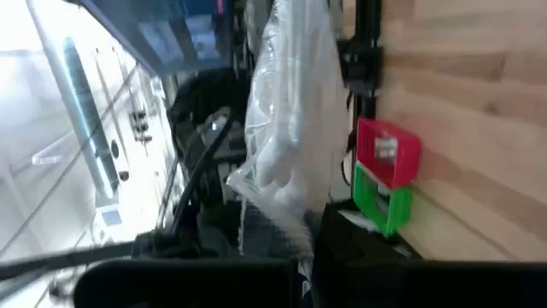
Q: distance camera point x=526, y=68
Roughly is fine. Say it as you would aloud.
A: three hundred twenty-six millimetres
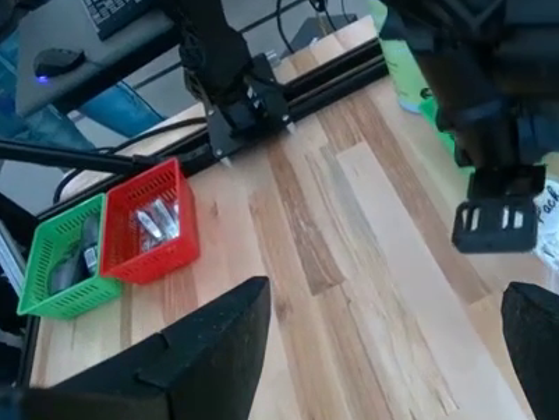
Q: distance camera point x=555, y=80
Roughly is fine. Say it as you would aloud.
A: two hundred fourteen millimetres
